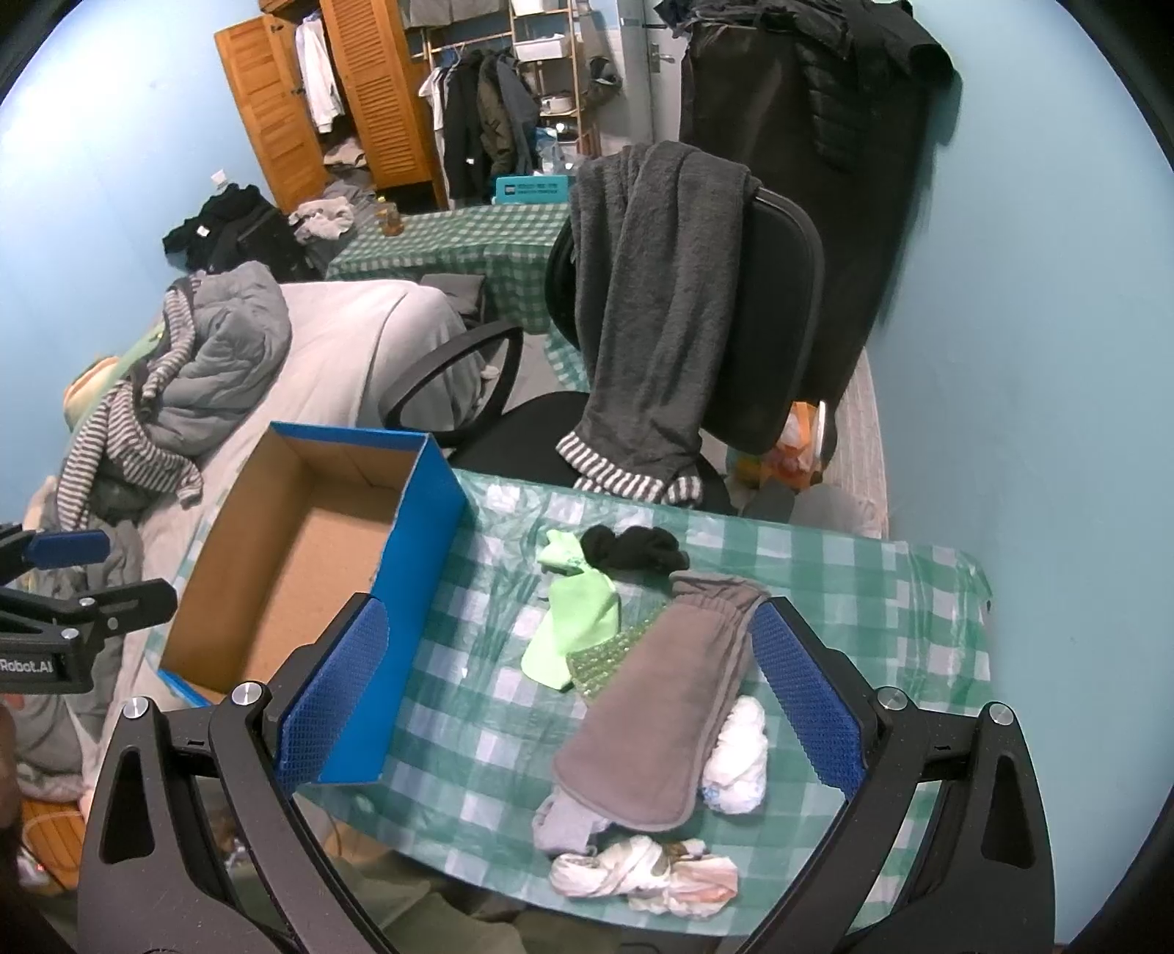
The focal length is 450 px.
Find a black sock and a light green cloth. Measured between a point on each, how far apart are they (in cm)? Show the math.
Black sock: at (634, 551), depth ≈ 37.8 cm
Light green cloth: at (577, 621), depth ≈ 37.0 cm
Difference across the image ≈ 7.6 cm
Depth difference = 37.8 - 37.0 = 0.8 cm
Straight-line distance = √(difference across the image² + depth difference²) = √(7.6² + 0.8²) = 7.6 cm
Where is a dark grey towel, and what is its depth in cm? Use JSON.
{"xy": [652, 309], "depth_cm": 60.4}
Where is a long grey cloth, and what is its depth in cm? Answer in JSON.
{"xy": [660, 690], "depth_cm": 28.7}
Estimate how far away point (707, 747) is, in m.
0.282
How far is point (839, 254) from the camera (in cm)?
74.1
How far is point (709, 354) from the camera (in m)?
0.577
